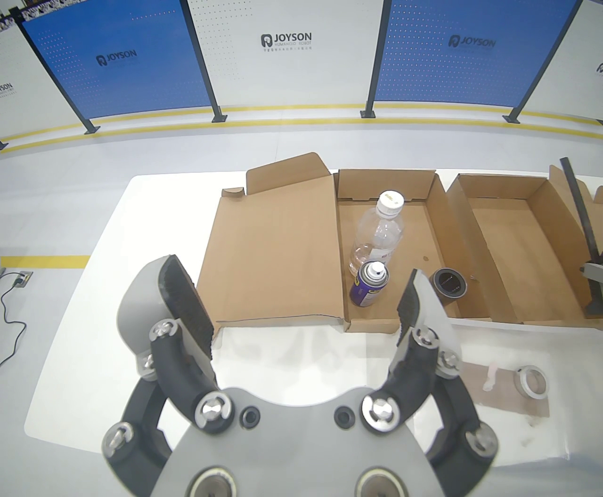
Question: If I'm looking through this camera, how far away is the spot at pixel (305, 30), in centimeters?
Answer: roughly 165.9 centimeters

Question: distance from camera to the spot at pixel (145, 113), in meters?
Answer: roughly 2.267 meters

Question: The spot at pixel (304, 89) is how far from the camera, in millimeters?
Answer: roughly 2058 millimeters

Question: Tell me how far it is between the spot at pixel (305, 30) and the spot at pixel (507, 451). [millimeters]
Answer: roughly 2489 millimeters

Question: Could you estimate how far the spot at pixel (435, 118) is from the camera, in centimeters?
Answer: roughly 208.0 centimeters

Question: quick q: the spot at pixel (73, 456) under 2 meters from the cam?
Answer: yep

